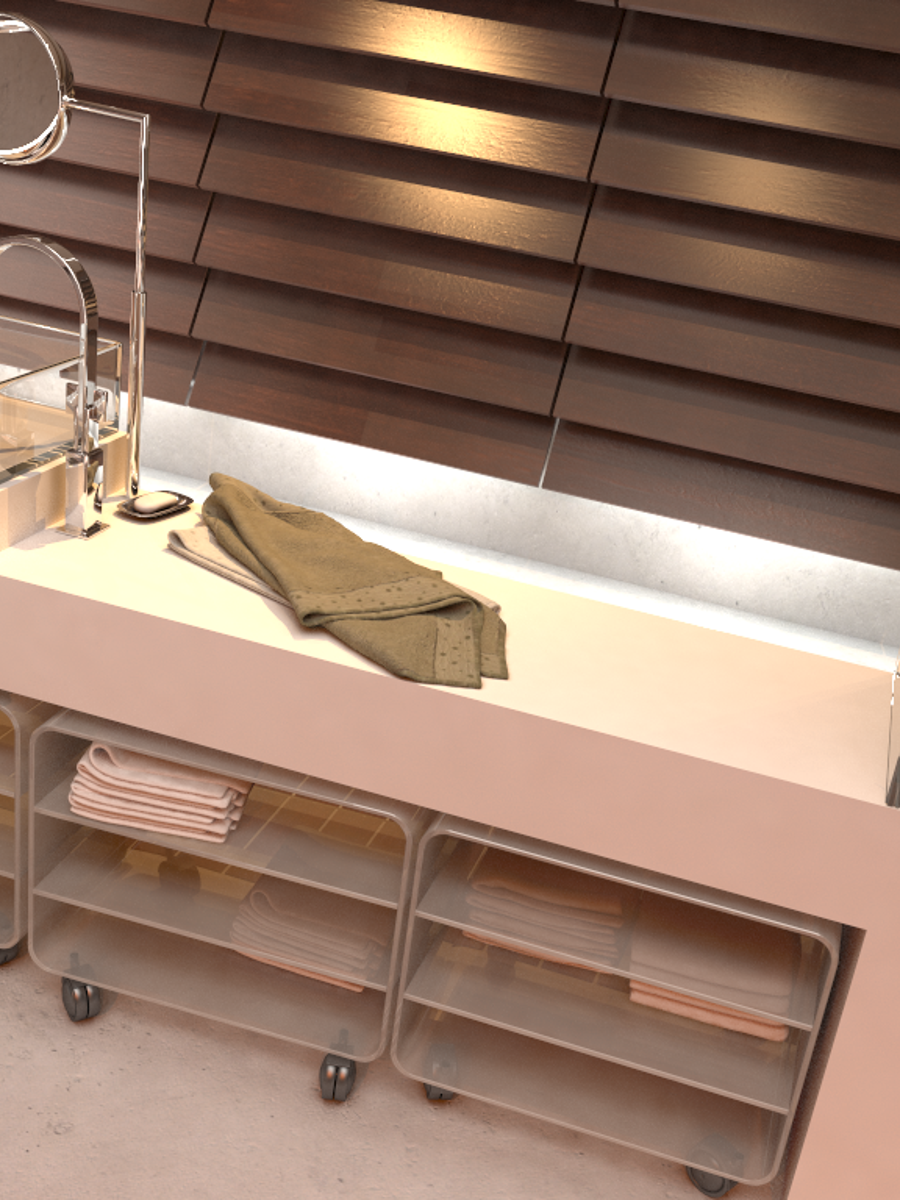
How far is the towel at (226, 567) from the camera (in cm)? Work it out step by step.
Opposite edges: (168, 531), (496, 611)
Real size: about 42.3 cm
Apparent size = sqrt((496 - 168)^2 + (611 - 531)^2) = 338 px
Focal length: about 1390 px
Distance from the camera = focal length * real size / apparent size = 1390 * 42.3 / 338 = 174.0 cm
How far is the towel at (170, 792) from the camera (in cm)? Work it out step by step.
Opposite edges: (75, 774), (240, 819)
Real size: about 21.8 cm
Apparent size = sqrt((240 - 75)^2 + (819 - 774)^2) = 171 px
Distance from the camera = focal length * real size / apparent size = 1390 * 21.8 / 171 = 177.2 cm
